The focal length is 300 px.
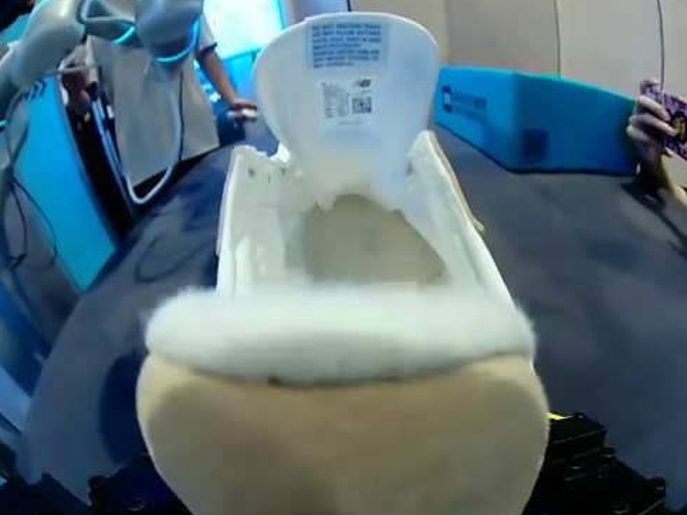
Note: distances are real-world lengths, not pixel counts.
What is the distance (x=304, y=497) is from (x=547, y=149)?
17.82 inches

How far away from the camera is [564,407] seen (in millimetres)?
110

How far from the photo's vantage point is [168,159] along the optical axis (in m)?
0.762

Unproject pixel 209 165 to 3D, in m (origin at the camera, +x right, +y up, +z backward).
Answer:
(-0.355, 0.248, -0.707)

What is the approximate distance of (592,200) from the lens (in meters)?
0.268

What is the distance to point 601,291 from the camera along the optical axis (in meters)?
0.163

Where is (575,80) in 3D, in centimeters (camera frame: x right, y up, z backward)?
(154.8, 134.6, -135.2)

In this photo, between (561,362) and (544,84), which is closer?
(561,362)

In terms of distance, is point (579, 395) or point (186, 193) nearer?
point (579, 395)

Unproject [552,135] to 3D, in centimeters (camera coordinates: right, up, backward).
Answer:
(27.9, 18.1, -31.5)

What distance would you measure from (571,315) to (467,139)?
41.1 centimetres

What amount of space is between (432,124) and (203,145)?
70.0cm

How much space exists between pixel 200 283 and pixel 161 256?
0.418 ft

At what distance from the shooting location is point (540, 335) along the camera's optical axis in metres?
0.151

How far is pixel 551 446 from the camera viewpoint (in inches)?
1.97

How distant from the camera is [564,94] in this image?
276 millimetres

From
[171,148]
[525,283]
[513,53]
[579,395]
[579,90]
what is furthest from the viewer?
[513,53]

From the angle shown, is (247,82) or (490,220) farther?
(247,82)

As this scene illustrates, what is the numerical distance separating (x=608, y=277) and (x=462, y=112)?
1.341 ft

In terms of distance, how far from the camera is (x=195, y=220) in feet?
1.329

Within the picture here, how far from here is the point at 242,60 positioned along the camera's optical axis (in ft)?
5.050

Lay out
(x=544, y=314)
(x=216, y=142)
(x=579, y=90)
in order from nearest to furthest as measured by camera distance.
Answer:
1. (x=544, y=314)
2. (x=579, y=90)
3. (x=216, y=142)

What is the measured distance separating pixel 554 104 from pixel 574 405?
14.74 inches
